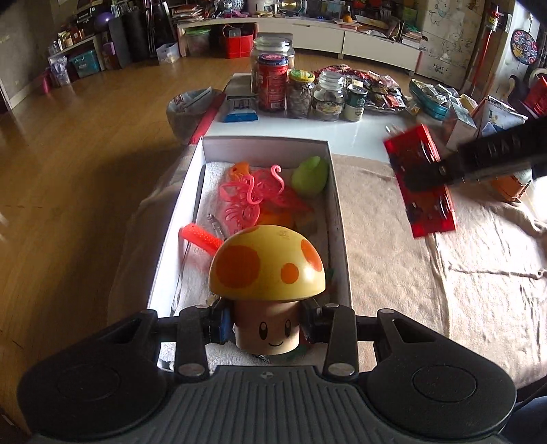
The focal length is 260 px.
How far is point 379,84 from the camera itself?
64.8 centimetres

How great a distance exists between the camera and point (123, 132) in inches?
44.52

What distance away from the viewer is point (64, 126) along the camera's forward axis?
1.274 m

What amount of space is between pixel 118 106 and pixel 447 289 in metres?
1.895

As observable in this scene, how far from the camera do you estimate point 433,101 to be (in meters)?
0.600

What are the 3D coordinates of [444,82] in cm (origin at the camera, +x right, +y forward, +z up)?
(181.1, 176.7, 158.2)

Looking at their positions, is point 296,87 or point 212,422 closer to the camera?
point 212,422

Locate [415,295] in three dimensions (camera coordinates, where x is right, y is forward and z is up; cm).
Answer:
(23.9, 35.4, -9.4)

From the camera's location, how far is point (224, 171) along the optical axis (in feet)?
1.313

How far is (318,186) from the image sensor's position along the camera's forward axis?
1.183 feet

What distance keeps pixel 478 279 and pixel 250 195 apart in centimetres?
45.6

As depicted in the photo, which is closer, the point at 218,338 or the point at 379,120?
the point at 218,338

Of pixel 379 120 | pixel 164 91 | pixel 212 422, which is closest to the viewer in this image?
pixel 212 422

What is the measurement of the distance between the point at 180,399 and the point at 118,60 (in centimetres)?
295.1

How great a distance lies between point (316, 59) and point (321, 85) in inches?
63.45

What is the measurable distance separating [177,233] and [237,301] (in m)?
0.219

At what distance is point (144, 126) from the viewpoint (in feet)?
3.750

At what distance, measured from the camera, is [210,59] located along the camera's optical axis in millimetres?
1753

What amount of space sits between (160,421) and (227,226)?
1.013ft

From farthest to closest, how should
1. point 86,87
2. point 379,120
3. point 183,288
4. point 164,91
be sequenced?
point 86,87 → point 164,91 → point 379,120 → point 183,288

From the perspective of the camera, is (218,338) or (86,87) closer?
(218,338)

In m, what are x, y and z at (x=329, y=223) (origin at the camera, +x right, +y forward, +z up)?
(0.085, 0.344, 0.019)

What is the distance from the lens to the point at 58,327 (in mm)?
579
